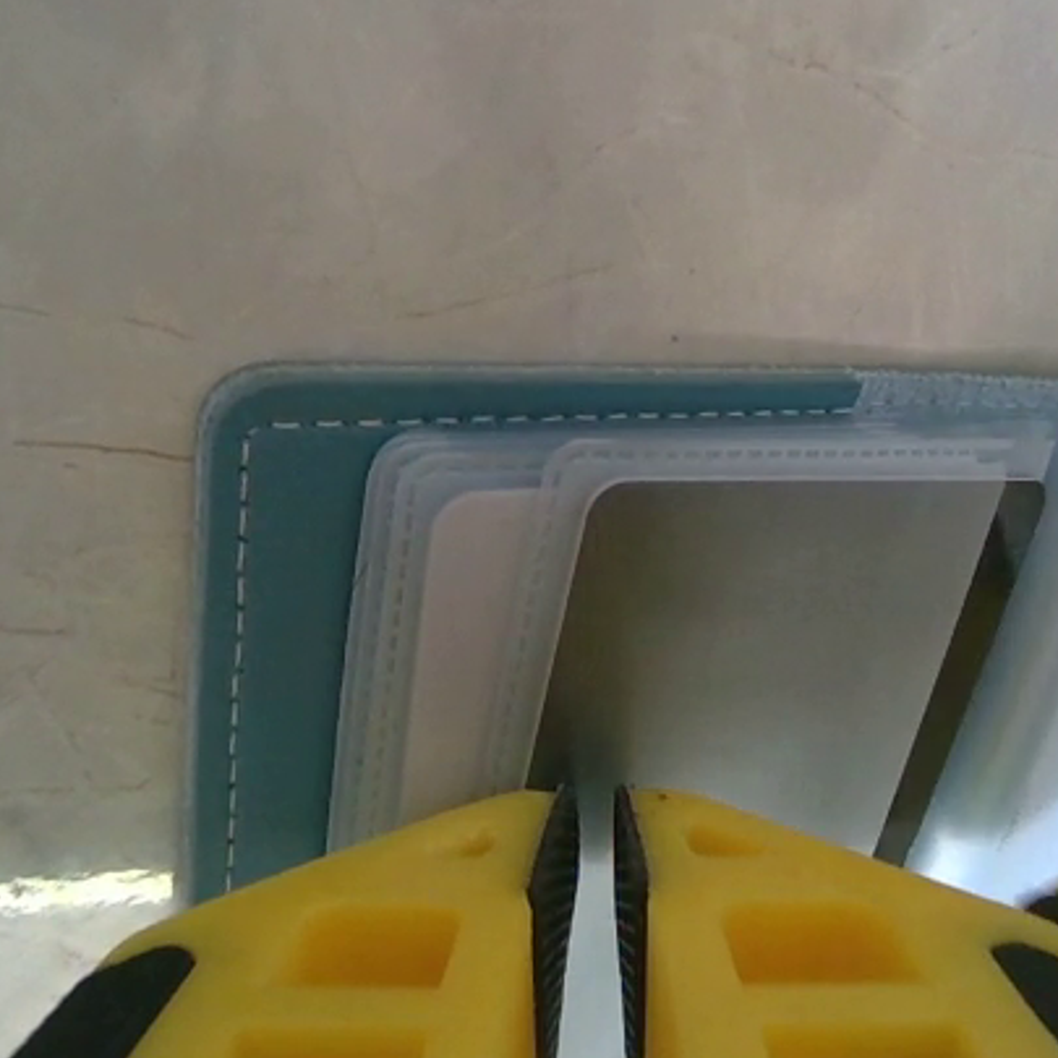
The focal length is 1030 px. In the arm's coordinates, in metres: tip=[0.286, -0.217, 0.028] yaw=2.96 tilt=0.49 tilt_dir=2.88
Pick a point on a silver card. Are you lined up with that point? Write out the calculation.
Silver card: pixel (779, 633)
Where the gripper would land: (569, 812)
Gap right in the image ≈ 0.023 m
Gap up in the image ≈ 0.012 m
Image right, in the arm's axes = (cos(yaw), sin(yaw)) = (cos(2.96), sin(2.96)) = (-0.984, 0.181)
Image up, in the arm's axes = (-sin(yaw), cos(yaw)) = (-0.181, -0.984)
Move = gap right * image right + gap up * image up = 0.023 * (-0.984, 0.181) + 0.012 * (-0.181, -0.984) = (-0.025, -0.008) m
Goal = tip + move = (0.286, -0.217) + (-0.025, -0.008) = (0.261, -0.225) m
Length of the move = sqrt((-0.025)^2 + (-0.008)^2) = 0.026 m
Lined up (within 0.02 m)? 0.026 >= 0.02, so no
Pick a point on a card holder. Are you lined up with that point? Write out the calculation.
Card holder: pixel (283, 607)
Where the gripper would land: (569, 812)
Gap right in the image ≈ -0.021 m
Gap up in the image ≈ 0.027 m
Image right, in the arm's axes = (cos(yaw), sin(yaw)) = (cos(2.96), sin(2.96)) = (-0.984, 0.181)
Image up, in the arm's axes = (-sin(yaw), cos(yaw)) = (-0.181, -0.984)
Move = gap right * image right + gap up * image up = -0.021 * (-0.984, 0.181) + 0.027 * (-0.181, -0.984) = (0.016, -0.030) m
Goal = tip + move = (0.286, -0.217) + (0.016, -0.030) = (0.302, -0.247) m
Length of the move = sqrt(0.016^2 + (-0.030)^2) = 0.034 m
Lined up (within 0.02 m)? 0.034 >= 0.02, so no
